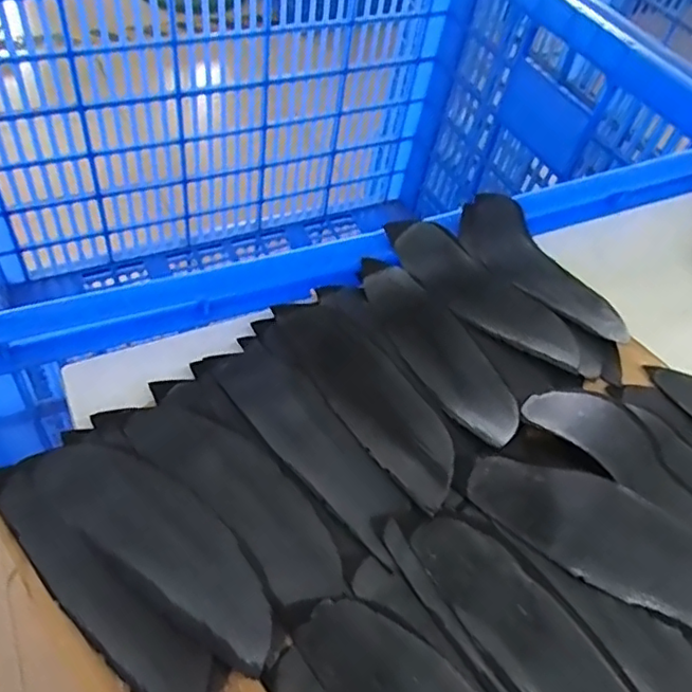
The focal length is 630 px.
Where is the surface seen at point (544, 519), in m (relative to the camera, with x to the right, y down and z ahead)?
(0.095, 0.084, 0.311)

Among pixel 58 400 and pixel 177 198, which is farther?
pixel 177 198

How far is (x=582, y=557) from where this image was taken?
30.4cm

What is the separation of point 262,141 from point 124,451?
25.15 inches

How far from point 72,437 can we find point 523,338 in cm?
25.9

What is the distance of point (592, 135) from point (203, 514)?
610 mm

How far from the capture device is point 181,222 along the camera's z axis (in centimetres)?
90.1

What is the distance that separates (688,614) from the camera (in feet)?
0.97

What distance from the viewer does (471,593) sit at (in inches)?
11.32

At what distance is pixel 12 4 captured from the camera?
59.8 centimetres

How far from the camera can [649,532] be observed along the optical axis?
1.016 feet

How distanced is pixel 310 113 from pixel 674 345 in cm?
61.1

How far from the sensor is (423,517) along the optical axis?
1.008 ft

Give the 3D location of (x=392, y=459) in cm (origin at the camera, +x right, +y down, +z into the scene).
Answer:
(2.3, 5.8, 32.4)

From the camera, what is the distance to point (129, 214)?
84.5 centimetres

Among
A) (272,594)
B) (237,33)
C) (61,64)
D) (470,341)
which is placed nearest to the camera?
(272,594)

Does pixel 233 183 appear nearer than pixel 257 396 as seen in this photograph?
No

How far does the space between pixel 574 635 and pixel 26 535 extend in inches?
9.78

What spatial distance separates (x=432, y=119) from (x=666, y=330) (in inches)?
24.74

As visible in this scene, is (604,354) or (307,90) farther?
(307,90)

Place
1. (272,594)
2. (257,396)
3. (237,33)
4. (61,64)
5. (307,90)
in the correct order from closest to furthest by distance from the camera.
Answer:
1. (272,594)
2. (257,396)
3. (61,64)
4. (237,33)
5. (307,90)

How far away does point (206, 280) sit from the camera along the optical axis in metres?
0.37

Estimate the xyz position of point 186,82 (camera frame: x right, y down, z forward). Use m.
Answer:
(-0.193, -0.318, 0.752)
